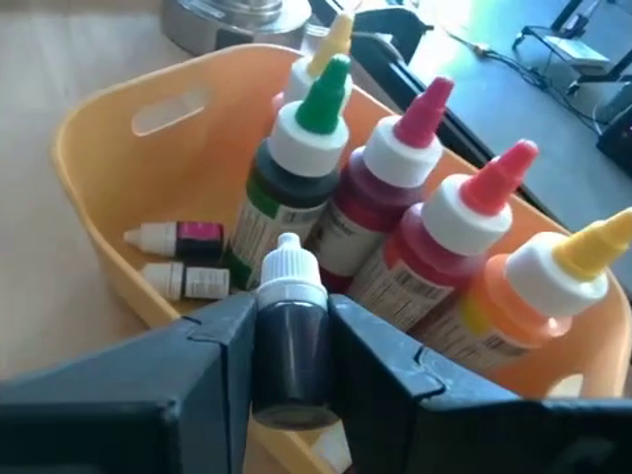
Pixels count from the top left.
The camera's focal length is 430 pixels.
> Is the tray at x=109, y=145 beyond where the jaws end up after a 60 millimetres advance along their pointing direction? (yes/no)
Yes
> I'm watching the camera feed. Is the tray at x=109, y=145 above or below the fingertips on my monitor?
Above
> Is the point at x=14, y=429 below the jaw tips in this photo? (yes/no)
Yes
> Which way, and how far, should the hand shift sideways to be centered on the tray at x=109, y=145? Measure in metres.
0.070 to the left
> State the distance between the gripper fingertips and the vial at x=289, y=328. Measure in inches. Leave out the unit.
0.6
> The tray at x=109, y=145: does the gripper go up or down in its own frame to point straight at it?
up
